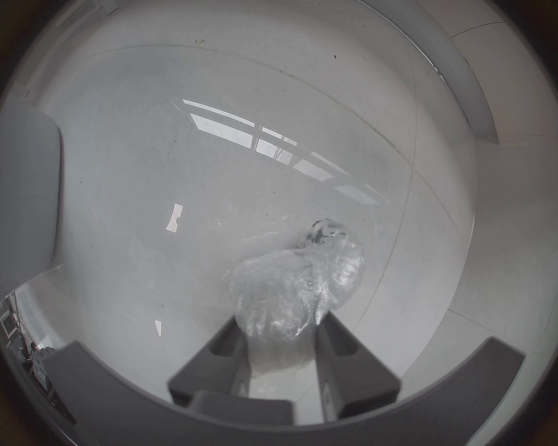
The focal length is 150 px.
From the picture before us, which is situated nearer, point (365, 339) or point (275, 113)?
point (275, 113)

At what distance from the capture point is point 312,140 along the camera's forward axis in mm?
109

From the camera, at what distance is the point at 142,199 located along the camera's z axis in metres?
0.084

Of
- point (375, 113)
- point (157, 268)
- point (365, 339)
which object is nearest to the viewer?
point (157, 268)

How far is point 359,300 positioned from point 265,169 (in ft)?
0.511

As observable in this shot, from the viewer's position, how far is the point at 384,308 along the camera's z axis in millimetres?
153

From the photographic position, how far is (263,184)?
0.104 metres

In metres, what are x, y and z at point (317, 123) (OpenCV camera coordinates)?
(0.032, -0.082, 0.109)

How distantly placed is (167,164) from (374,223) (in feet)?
0.597

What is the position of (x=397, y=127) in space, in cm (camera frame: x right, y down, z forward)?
(14.2, -11.5, 13.3)

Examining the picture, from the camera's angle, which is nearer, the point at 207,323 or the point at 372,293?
the point at 207,323

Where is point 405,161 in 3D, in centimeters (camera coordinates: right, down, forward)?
(15.2, -7.3, 14.0)

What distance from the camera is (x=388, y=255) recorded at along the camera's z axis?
143 millimetres

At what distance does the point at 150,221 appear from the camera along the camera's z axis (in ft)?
0.283

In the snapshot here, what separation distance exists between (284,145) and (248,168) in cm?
3.2

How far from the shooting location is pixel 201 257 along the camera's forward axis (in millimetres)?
98

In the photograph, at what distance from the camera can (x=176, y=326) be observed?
0.310 ft

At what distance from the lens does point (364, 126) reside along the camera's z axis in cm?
12.0

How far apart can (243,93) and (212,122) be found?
3.4 centimetres

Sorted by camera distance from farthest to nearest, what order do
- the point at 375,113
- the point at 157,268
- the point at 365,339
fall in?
the point at 365,339 > the point at 375,113 > the point at 157,268

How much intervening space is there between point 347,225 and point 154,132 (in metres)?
0.172

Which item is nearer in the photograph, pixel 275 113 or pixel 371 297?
pixel 275 113
